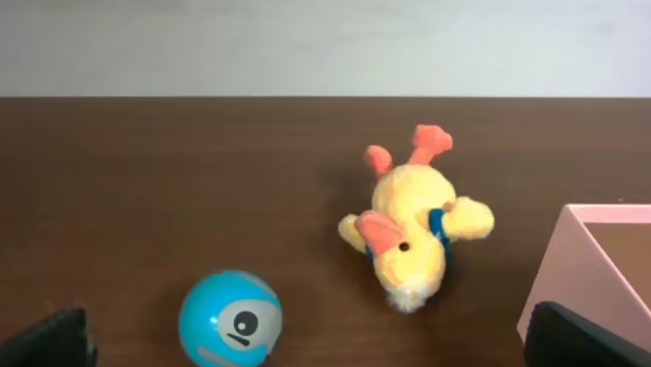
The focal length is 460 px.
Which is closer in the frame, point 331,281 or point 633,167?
point 331,281

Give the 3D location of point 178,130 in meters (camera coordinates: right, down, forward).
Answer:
(-0.171, -0.061, 0.524)

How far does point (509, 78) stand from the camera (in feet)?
2.058

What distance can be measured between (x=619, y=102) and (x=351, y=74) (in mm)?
383

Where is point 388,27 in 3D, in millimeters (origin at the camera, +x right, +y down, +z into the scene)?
(79, -198, 577)

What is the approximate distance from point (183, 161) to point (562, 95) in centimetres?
52.4

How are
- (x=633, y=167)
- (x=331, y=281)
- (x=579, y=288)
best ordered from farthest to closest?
(x=633, y=167), (x=331, y=281), (x=579, y=288)

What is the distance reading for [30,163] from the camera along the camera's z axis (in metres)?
0.455

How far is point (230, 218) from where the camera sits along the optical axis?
1.299 feet

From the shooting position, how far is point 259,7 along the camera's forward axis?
21.72 inches

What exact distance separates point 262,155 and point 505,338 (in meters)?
0.289

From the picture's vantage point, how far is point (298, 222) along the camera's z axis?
0.394 meters

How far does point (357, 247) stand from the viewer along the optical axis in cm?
35.8

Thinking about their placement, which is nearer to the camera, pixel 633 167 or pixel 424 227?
pixel 424 227

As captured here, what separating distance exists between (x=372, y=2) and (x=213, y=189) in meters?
0.310

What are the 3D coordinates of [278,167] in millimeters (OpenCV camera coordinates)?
(-48, -17, 467)

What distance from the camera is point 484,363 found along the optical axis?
287 mm

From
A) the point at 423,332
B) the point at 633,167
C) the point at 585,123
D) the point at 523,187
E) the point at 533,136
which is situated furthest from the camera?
the point at 585,123

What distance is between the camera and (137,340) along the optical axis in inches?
11.38

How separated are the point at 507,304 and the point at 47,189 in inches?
16.03

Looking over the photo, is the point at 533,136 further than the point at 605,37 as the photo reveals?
No

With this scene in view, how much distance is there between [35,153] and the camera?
1.553 ft

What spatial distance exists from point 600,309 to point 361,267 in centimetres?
16.7
